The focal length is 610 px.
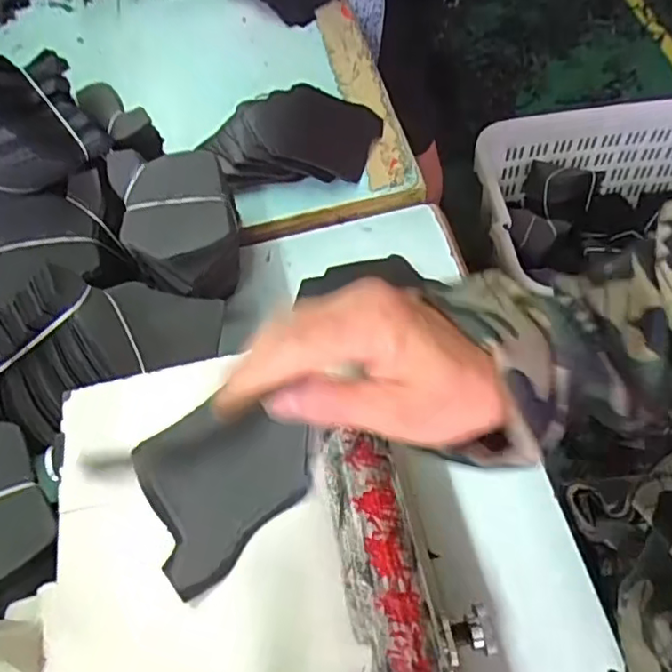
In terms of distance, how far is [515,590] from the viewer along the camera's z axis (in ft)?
1.570

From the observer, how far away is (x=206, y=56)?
81.5 cm

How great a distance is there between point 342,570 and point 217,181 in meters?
0.365

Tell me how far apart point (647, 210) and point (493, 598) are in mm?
1342

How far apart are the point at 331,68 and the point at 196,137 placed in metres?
0.231

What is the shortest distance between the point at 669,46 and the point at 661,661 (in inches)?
94.03

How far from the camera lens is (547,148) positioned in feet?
4.663

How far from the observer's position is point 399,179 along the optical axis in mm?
682

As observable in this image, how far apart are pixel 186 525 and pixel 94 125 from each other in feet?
1.256

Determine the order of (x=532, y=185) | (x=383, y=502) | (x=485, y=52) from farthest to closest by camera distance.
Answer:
(x=485, y=52) > (x=532, y=185) > (x=383, y=502)

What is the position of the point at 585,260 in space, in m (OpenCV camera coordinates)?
(0.558, -0.170, 1.371)

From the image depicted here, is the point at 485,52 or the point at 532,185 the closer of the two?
the point at 532,185

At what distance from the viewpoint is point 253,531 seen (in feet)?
1.234

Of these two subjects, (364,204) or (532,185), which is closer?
(364,204)

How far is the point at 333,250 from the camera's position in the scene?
0.646 meters

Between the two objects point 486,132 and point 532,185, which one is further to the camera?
point 532,185

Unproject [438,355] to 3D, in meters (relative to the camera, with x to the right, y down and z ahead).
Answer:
(0.043, 0.008, 0.258)

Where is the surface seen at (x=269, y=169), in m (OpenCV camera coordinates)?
(-0.072, -0.180, 0.663)

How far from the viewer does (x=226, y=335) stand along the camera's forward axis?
617mm

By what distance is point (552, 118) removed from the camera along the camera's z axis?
4.459 ft

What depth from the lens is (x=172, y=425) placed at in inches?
16.21

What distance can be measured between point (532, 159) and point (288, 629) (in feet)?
4.340

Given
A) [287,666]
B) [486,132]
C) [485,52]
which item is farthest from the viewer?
[485,52]
